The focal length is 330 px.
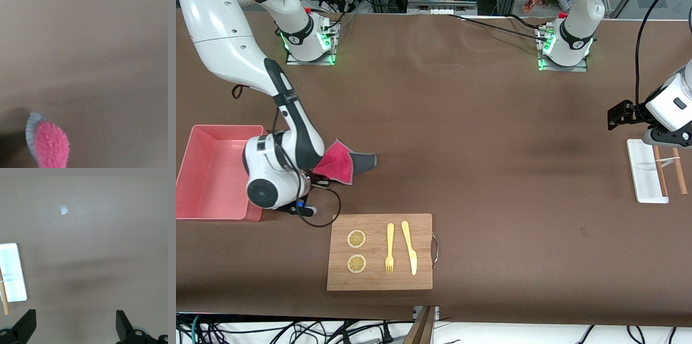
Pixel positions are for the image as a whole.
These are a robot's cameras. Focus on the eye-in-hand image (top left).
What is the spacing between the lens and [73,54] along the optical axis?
16.8 cm

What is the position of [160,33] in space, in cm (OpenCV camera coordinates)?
(3.9, -2.6, 16.9)

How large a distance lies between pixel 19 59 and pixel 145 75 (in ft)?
0.225

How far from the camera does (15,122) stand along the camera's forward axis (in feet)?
0.609

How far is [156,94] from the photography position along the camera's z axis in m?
0.188

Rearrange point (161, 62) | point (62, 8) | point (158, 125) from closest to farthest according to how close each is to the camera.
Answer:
point (62, 8) → point (161, 62) → point (158, 125)

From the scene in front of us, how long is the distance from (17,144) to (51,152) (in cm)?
6.1

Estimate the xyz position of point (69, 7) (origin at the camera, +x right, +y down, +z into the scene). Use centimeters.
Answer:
(-0.7, -3.7, 15.5)

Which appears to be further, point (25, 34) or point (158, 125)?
point (158, 125)

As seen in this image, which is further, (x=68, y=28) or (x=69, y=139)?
(x=69, y=139)

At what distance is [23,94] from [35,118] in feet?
0.063

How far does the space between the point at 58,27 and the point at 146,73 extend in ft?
0.182

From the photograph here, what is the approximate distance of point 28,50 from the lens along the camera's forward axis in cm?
16.4

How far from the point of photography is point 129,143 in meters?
0.205

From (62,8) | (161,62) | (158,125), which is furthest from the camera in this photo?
(158,125)

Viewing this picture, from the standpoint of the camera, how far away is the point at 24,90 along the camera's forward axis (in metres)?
0.175

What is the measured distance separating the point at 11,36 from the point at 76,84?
0.044m

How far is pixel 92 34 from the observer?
16.4 centimetres

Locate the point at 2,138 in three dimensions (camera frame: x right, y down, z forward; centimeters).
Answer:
(-4.8, 3.2, 19.0)

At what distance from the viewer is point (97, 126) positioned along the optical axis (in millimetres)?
194

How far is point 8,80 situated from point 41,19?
0.038 meters

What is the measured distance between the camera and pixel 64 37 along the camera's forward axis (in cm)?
16.3
